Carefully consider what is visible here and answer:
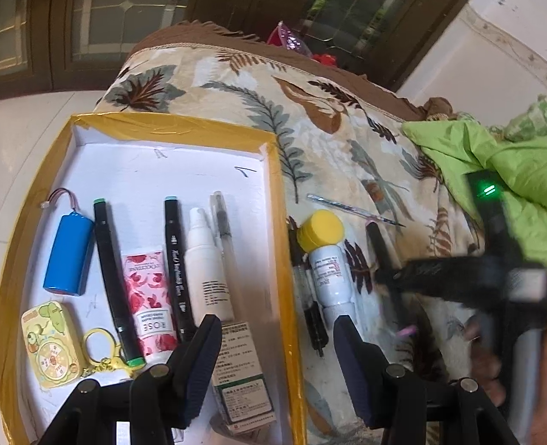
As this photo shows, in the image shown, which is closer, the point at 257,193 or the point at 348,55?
the point at 257,193

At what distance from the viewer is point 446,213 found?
1.303ft

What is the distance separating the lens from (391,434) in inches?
1.72

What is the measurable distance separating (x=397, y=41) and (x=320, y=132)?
36.68 inches

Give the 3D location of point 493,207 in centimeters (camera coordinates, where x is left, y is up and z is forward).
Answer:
(-15.3, 1.5, 13.5)

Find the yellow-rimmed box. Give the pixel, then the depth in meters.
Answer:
[280,227], 0.221 meters

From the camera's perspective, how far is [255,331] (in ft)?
0.653

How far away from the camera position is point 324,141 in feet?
1.221

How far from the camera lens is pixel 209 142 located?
26.7cm

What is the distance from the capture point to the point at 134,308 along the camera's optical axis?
165 mm

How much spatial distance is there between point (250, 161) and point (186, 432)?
26.9 cm

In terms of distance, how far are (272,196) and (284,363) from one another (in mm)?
150

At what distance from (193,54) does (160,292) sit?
0.434 m

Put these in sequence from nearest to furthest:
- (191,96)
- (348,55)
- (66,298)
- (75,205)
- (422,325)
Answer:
(66,298) < (75,205) < (422,325) < (191,96) < (348,55)

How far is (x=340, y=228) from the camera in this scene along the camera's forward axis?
26.2cm

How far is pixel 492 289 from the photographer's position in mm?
115

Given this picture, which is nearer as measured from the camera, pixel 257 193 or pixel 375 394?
pixel 375 394

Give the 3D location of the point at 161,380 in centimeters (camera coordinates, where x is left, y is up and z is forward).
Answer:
(3.5, -4.8, 6.5)
